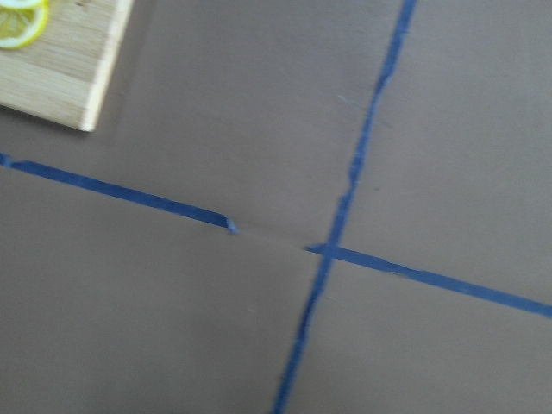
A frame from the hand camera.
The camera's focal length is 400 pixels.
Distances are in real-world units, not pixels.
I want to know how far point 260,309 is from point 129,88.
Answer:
8.1 inches
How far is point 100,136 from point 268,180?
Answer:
5.4 inches
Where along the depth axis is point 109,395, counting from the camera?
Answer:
13.2 inches
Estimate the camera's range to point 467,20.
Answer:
12.1 inches
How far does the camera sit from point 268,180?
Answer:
12.5 inches
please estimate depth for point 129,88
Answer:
12.3 inches
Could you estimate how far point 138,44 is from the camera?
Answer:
12.2 inches
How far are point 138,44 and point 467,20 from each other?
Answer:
10.1 inches
